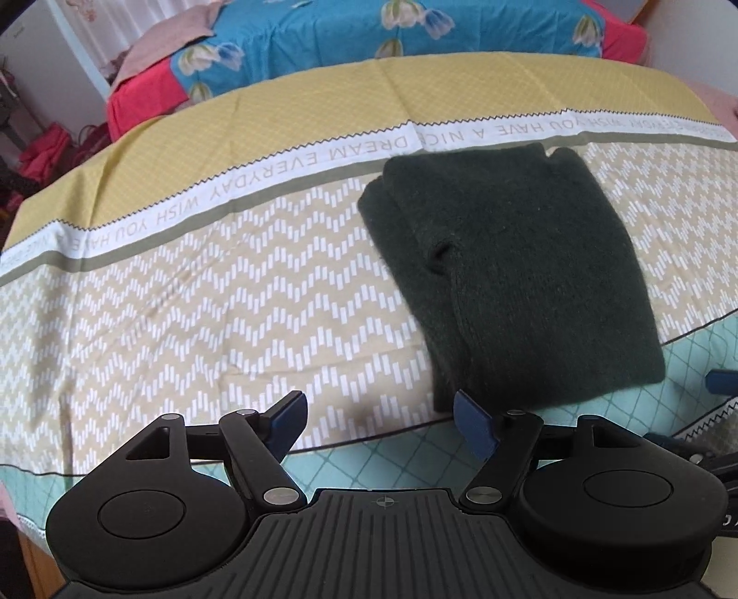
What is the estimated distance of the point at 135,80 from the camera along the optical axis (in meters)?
0.62

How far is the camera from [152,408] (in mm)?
269

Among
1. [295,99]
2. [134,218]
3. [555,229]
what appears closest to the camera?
[555,229]

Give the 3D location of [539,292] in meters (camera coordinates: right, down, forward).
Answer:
(0.107, -0.015, 0.218)

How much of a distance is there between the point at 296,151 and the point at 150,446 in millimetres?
387

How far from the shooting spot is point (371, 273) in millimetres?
314

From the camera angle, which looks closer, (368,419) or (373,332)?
(368,419)

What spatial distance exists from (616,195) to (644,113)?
26.2 centimetres

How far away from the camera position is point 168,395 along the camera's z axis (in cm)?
27.6

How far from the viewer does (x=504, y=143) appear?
0.38 m

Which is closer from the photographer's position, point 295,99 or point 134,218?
point 134,218

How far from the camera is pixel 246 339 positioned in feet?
0.97

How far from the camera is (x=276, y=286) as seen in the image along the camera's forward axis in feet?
1.04

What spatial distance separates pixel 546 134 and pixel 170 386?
53.2cm

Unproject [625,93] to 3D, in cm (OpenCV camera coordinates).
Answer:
(42.6, -38.7, 39.4)

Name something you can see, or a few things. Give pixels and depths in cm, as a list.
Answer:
- patterned cotton sheet [184, 300]: 32.3 cm
- blue flowered quilt [369, 27]: 67.6 cm

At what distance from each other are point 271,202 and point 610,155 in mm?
439

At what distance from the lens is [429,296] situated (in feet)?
0.79
